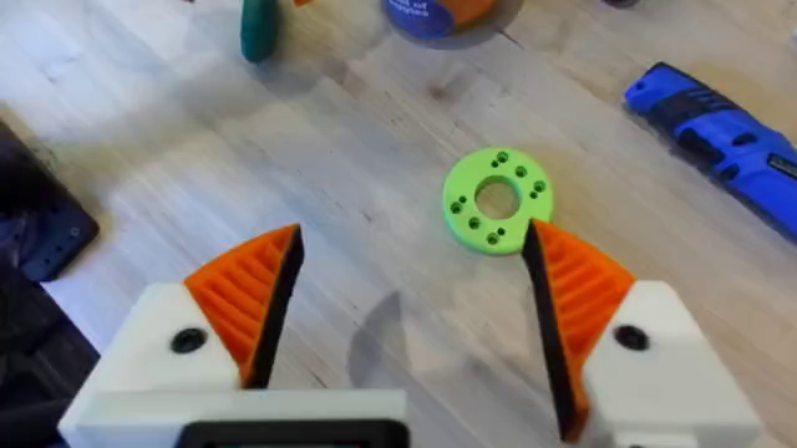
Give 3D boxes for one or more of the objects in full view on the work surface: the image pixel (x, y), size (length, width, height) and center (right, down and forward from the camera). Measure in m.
- green plastic ring: [482, 167], [0.086, 0.082, 0.020], [0.078, -0.019, 0.373] m

